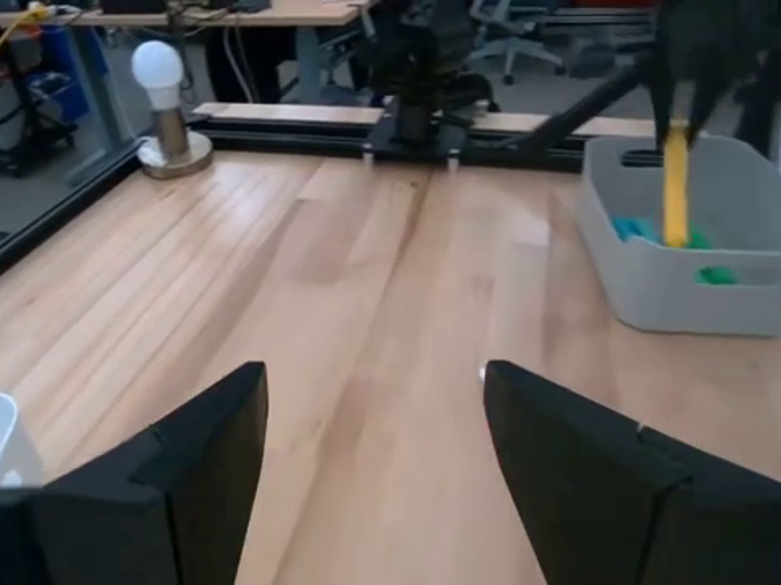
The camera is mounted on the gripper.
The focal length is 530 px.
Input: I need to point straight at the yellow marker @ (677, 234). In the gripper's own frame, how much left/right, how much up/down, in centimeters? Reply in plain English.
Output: The alignment correction needed for the yellow marker @ (677, 234) in the end effector's frame is 24.8 cm right and 3.4 cm down.
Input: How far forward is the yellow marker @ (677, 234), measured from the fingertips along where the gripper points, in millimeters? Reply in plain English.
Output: The fingertips would draw level with the yellow marker @ (677, 234) after a forward move of 290 mm.
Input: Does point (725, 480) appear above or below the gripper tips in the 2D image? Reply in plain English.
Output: Point (725, 480) appears below the gripper tips in the 2D image.
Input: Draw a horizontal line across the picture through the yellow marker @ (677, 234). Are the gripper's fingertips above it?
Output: No.
